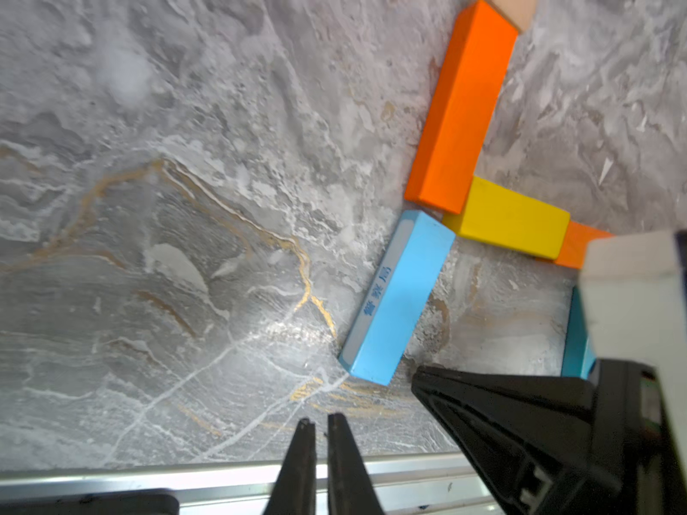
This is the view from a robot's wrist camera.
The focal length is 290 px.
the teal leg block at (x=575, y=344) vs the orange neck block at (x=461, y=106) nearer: The orange neck block
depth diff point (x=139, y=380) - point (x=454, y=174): -4 centimeters
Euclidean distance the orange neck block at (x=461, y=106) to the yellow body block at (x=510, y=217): 7 centimeters
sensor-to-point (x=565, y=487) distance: 12 centimeters
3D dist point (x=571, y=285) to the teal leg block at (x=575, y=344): 5 centimeters
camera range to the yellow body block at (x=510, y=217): 18 centimeters
